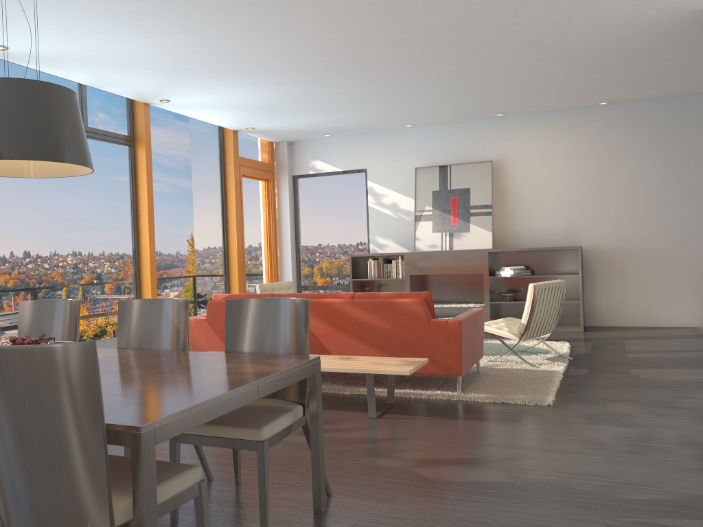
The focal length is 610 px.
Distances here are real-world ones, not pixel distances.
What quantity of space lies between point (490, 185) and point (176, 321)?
6.70 meters

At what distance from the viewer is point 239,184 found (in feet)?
31.2

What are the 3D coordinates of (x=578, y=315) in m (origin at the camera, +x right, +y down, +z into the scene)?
(3.25, 0.82, 8.71)

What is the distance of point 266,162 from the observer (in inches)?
407

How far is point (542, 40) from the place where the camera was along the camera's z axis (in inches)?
229

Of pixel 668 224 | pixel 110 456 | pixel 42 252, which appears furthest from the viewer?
pixel 668 224

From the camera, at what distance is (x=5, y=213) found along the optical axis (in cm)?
599

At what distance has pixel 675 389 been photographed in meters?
4.84

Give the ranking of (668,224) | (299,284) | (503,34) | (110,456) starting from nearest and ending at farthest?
(110,456)
(503,34)
(668,224)
(299,284)

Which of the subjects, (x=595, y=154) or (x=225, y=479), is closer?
(x=225, y=479)

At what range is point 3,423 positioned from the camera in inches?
64.8

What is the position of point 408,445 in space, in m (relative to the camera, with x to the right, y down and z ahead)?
(0.34, 1.14, 3.69)

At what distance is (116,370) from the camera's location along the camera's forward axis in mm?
2605

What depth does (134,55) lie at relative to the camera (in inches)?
230

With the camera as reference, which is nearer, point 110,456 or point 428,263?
point 110,456

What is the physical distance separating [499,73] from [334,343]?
3782 millimetres

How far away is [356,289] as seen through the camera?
31.6 ft

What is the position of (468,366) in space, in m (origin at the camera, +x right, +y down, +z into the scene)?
(0.96, 0.89, 4.97)

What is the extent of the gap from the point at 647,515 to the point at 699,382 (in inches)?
115

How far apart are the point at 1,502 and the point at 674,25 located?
6176mm

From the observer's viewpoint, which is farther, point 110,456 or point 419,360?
point 419,360

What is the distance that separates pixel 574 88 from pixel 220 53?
4426 mm

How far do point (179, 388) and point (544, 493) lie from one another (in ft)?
5.96
